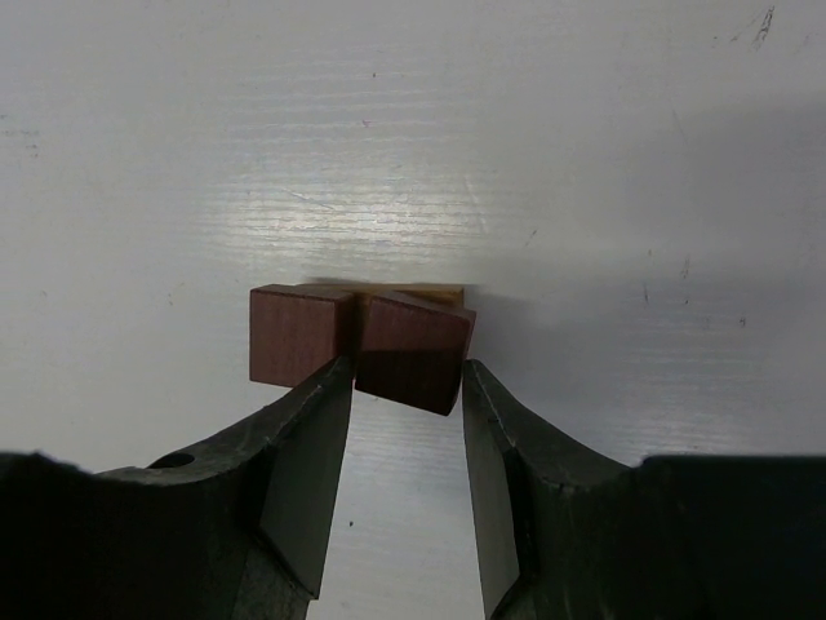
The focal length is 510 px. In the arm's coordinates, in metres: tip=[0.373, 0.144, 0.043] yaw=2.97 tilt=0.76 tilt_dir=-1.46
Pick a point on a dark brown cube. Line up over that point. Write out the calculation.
Dark brown cube: at (300, 323)
Going straight down, the gripper lands at: (404, 371)
Offset right in the image ≈ -0.032 m
Offset up in the image ≈ 0.014 m
Image right, in the arm's axes = (cos(yaw), sin(yaw)) = (cos(2.97), sin(2.97)) = (-0.985, 0.171)
Image up, in the arm's axes = (-sin(yaw), cos(yaw)) = (-0.171, -0.985)
Move = offset right × image right + offset up × image up = -0.032 × (-0.985, 0.171) + 0.014 × (-0.171, -0.985) = (0.029, -0.019) m
Target = tip + move = (0.373, 0.144) + (0.029, -0.019) = (0.402, 0.125) m
Length of the move = √(0.029² + (-0.019)²) = 0.035 m
Already lined up (within 0.02 m)? 0.035 ≥ 0.02, so no
